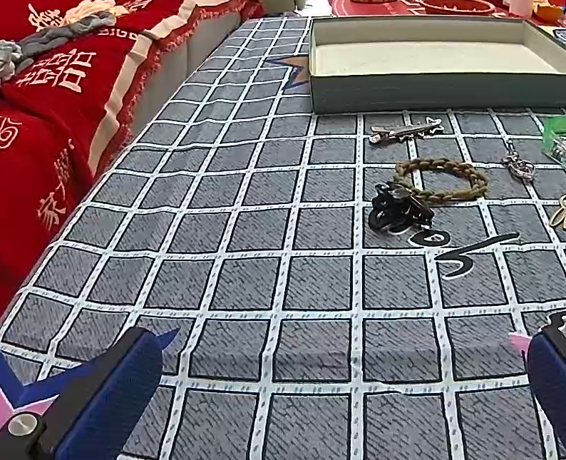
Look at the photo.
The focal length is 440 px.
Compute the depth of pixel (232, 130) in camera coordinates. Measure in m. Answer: It's 0.370 metres away.
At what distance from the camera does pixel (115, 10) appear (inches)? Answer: The depth is 53.7 inches.
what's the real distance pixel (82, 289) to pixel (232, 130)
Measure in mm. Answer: Close to 192 millimetres.
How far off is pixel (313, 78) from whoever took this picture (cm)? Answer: Close to 34.7 centimetres.
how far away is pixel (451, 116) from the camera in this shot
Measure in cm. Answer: Maybe 34.3 centimetres.
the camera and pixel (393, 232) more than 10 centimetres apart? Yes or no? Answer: yes
